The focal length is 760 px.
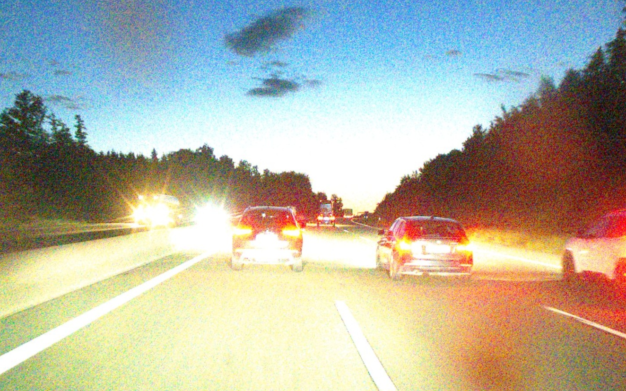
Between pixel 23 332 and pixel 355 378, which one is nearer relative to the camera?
pixel 355 378

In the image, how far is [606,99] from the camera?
7707cm

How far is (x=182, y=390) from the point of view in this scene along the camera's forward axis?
6500mm

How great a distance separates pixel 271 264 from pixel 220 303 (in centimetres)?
425

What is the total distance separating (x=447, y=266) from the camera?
14992 millimetres

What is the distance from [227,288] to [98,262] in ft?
10.9

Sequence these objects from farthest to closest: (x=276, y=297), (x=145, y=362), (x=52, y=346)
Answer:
(x=276, y=297) → (x=52, y=346) → (x=145, y=362)

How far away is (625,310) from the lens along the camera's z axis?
12.5 m

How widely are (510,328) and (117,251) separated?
10.9 m

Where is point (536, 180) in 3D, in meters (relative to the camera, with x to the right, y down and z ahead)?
(17.08, -1.10, 58.89)

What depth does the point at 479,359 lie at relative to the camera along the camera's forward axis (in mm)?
8115

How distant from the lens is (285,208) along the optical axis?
17.2m

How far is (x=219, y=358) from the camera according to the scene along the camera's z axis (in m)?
7.83

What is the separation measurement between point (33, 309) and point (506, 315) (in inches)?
279

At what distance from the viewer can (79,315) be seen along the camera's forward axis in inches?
420

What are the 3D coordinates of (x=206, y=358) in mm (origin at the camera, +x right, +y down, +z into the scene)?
(-1104, 1613, 7902)

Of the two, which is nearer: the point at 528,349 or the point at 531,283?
the point at 528,349

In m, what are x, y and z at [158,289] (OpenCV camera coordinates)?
(-2.93, 1.69, 14.41)

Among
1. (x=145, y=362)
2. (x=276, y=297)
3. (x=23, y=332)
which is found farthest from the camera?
(x=276, y=297)

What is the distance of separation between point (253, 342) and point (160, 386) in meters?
2.37

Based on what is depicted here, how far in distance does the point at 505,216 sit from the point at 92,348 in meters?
48.7

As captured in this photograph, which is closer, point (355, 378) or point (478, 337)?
point (355, 378)

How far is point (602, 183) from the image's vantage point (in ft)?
146
